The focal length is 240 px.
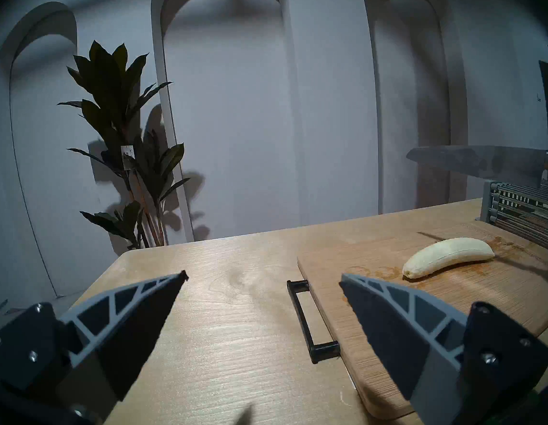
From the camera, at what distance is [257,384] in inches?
7.26

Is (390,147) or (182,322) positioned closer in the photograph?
(182,322)

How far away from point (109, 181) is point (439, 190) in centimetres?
243.9

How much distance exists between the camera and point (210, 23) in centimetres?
132.6

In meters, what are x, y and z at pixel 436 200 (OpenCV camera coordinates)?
(1.365, -0.102, 1.859)

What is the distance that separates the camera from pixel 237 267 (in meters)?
0.383

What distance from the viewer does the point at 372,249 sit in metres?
0.359

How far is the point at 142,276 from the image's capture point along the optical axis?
1.243ft

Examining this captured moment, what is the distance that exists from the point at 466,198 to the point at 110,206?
2545mm

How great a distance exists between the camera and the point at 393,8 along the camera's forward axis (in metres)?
1.437

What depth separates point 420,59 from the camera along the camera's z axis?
155.7 cm

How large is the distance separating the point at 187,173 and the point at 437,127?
1928mm

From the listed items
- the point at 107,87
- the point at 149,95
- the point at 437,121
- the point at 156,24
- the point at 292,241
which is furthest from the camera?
the point at 437,121

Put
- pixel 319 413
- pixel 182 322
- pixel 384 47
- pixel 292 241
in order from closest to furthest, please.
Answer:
pixel 319 413
pixel 182 322
pixel 292 241
pixel 384 47

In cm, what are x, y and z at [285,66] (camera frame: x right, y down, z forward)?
(7.9, -95.3, 145.3)

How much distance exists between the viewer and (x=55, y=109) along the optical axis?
4.209 feet

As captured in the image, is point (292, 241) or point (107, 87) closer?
point (292, 241)

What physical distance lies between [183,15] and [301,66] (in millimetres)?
849

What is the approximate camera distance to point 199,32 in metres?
1.333

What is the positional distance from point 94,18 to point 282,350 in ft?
6.131

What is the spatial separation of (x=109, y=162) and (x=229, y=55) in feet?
3.214

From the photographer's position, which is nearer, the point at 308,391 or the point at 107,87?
the point at 308,391

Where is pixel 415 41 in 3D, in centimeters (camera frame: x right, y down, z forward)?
(108.3, -129.2, 151.8)
